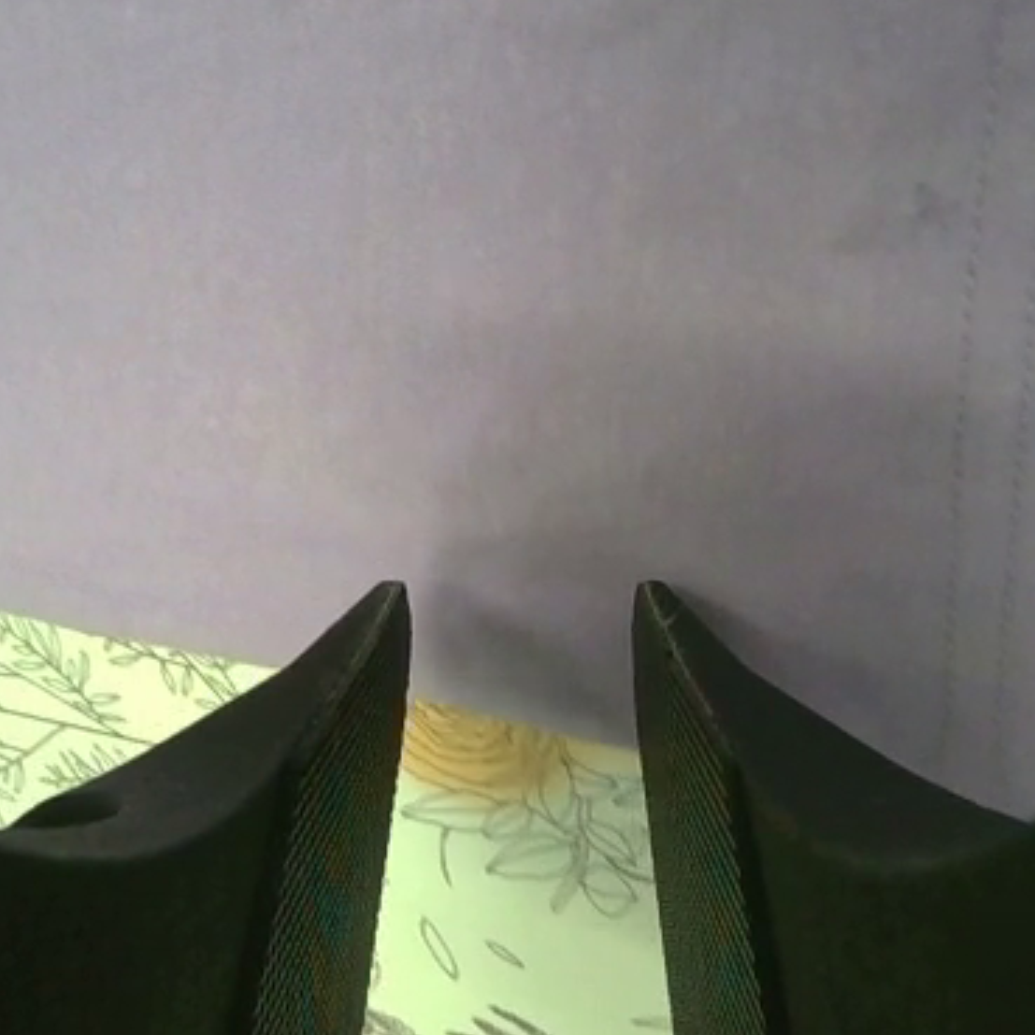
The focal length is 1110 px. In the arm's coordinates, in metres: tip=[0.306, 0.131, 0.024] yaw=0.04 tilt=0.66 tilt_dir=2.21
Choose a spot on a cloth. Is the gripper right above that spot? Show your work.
Cloth: at (200, 211)
Where the gripper would land: (551, 572)
Offset right in the image: about -0.058 m
Offset up in the image: about 0.048 m
Image right, in the arm's axes = (cos(yaw), sin(yaw)) = (cos(0.04), sin(0.04)) = (0.999, 0.040)
Image up, in the arm's axes = (-sin(yaw), cos(yaw)) = (-0.040, 0.999)
Move = offset right * image right + offset up * image up = -0.058 * (0.999, 0.040) + 0.048 * (-0.040, 0.999) = (-0.060, 0.046) m
New position = tip + move = (0.306, 0.131) + (-0.060, 0.046) = (0.246, 0.177) m
Length of the move = sqrt((-0.060)^2 + 0.046^2) = 0.076 m
Lined up (within 0.02 m)? 0.076 >= 0.02, so no
